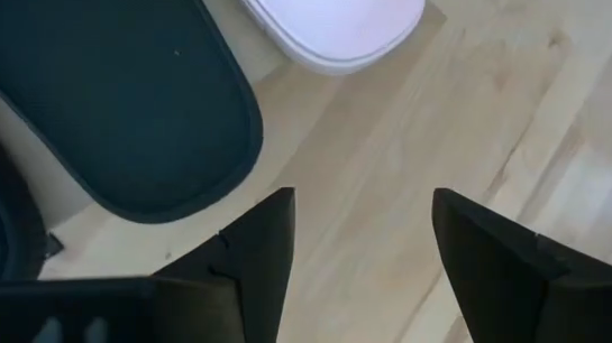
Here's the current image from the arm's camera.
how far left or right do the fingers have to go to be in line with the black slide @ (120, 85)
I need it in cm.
For the black slide @ (120, 85): 8.9 cm left.

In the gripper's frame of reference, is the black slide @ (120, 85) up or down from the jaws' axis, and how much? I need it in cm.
You'd move 3.1 cm up.

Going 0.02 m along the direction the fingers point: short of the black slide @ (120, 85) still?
yes

